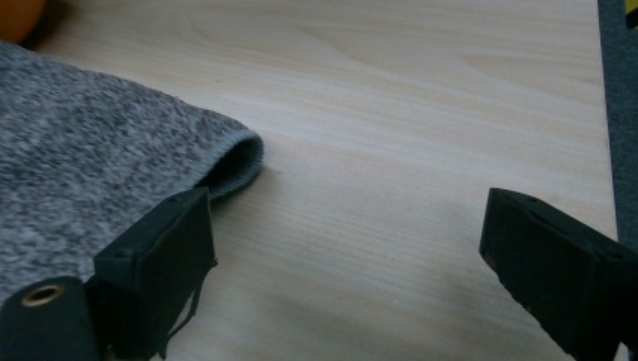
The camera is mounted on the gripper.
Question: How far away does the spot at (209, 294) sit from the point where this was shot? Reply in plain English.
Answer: Measured from the camera, the spot at (209, 294) is 0.115 m away.

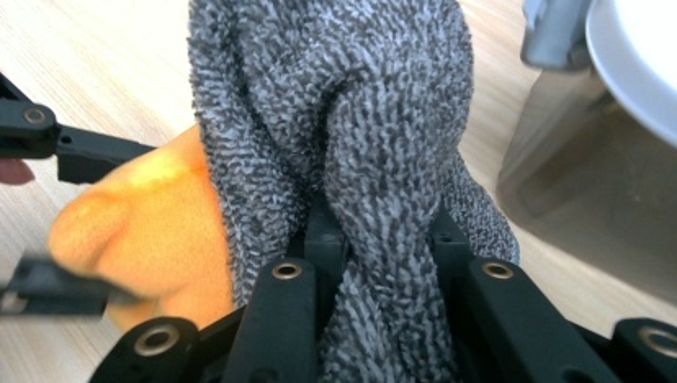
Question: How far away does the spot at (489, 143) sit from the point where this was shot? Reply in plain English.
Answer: Measured from the camera, the spot at (489, 143) is 0.240 m away.

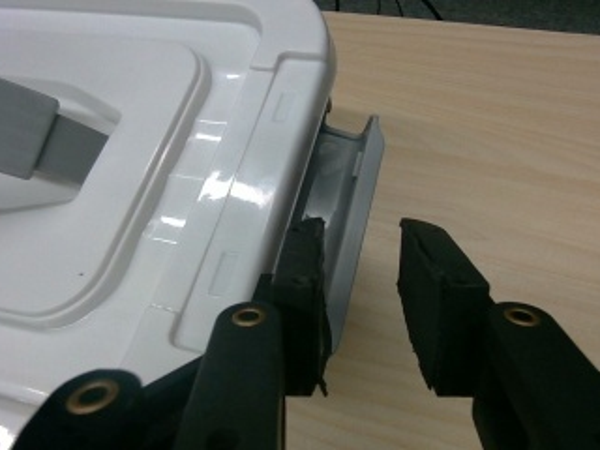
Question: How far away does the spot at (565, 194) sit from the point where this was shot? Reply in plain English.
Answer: Measured from the camera, the spot at (565, 194) is 0.226 m away.

